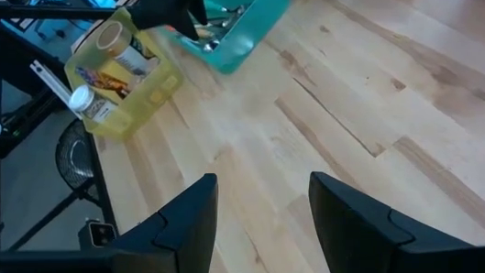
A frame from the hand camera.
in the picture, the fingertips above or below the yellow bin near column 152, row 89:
Below
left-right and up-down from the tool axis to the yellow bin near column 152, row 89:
16cm to the left, then 4cm down
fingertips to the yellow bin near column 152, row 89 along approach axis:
41cm
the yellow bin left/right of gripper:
Left
